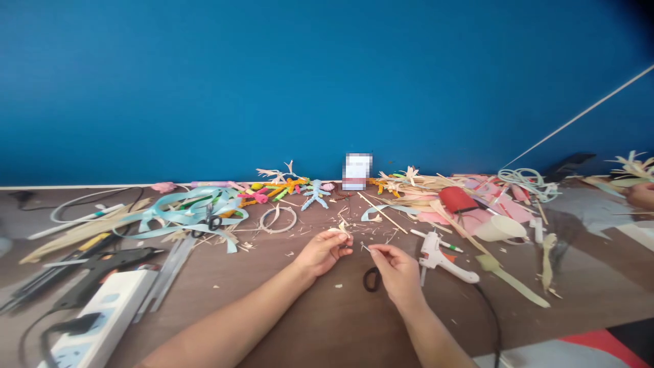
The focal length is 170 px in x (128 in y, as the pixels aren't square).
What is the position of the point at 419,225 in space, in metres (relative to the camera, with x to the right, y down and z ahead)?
(0.227, 0.156, 0.443)

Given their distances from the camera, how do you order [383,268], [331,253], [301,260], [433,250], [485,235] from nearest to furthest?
[383,268], [301,260], [331,253], [433,250], [485,235]

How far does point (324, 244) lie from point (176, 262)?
0.291 meters

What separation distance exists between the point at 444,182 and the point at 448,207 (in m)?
0.117

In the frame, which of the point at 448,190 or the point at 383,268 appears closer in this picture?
the point at 383,268

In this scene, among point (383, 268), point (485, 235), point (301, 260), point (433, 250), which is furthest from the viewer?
point (485, 235)

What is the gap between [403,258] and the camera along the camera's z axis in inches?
10.69

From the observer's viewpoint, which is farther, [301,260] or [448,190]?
[448,190]

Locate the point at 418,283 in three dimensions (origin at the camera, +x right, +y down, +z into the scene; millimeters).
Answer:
(127, 206, 252)

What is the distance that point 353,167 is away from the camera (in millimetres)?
508

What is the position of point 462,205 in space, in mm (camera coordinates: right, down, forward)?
(343, 86, 444)

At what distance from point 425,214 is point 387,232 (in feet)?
0.469

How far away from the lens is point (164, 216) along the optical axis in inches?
14.22

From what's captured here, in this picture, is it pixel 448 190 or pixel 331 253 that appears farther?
pixel 448 190

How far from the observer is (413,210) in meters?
0.473

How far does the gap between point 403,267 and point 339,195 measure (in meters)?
0.289

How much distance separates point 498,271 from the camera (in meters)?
0.353

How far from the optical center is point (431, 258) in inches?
13.88

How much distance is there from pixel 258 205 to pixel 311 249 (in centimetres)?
22.6

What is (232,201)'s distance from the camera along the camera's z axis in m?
0.414

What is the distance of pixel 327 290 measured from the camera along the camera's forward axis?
0.305 m

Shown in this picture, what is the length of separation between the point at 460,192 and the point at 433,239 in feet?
0.641

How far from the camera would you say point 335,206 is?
1.531 feet
